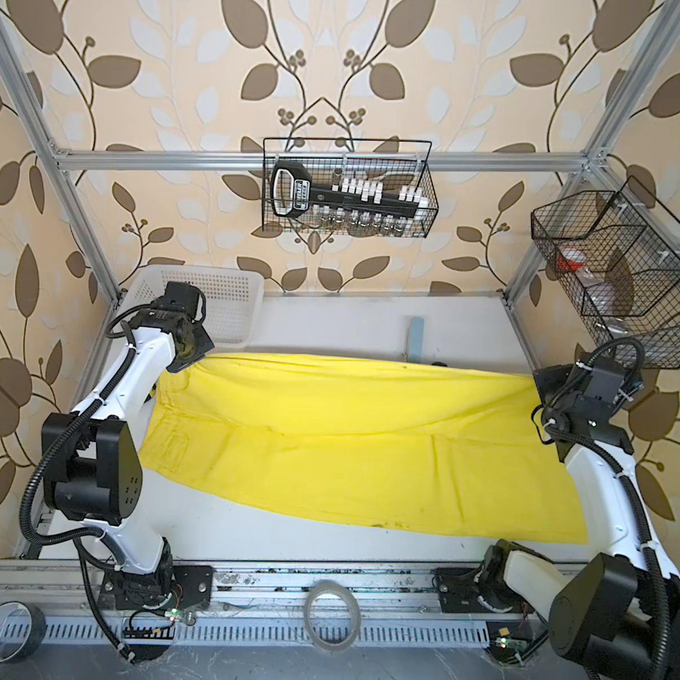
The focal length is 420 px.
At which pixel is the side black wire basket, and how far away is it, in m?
(648, 295), 0.746 m
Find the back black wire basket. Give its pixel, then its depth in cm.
(379, 186), 82.9 cm
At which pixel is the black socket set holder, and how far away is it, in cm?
(293, 190), 86.2 cm
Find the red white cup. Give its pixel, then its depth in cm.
(572, 259), 82.3 cm
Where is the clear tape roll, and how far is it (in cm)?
(328, 585), 78.0 cm
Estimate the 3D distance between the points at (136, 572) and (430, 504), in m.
0.56
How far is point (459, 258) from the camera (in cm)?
116.7
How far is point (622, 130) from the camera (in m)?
0.86
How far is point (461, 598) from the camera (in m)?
0.74
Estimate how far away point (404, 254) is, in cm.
116.0
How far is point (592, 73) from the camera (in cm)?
81.3
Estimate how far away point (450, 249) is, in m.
1.14
